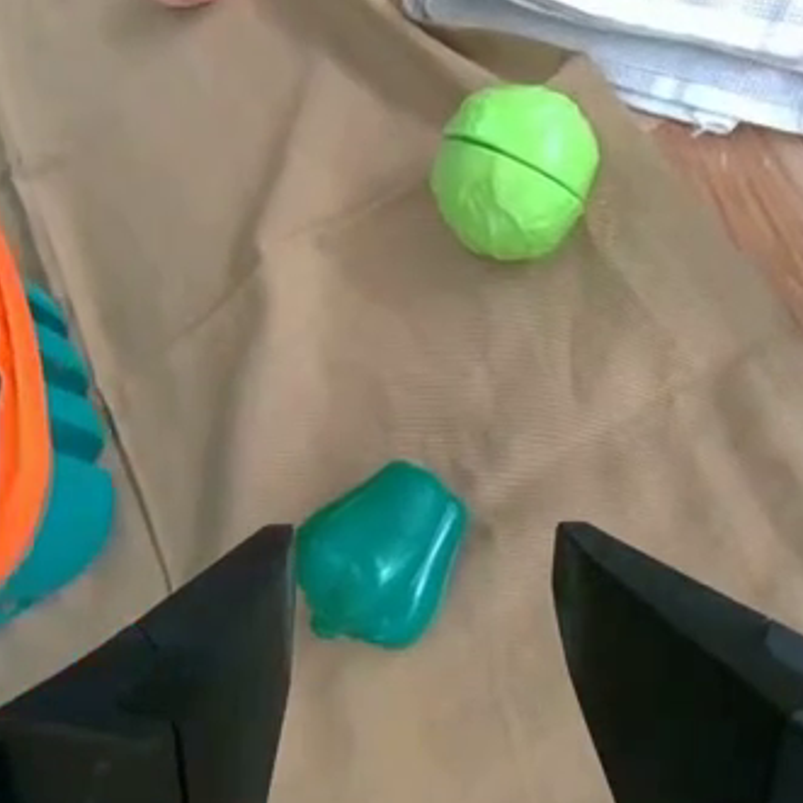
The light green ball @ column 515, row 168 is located sixteen centimetres from the end effector's fingertips.
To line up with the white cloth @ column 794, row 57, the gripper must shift right.
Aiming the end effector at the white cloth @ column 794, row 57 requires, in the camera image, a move up.
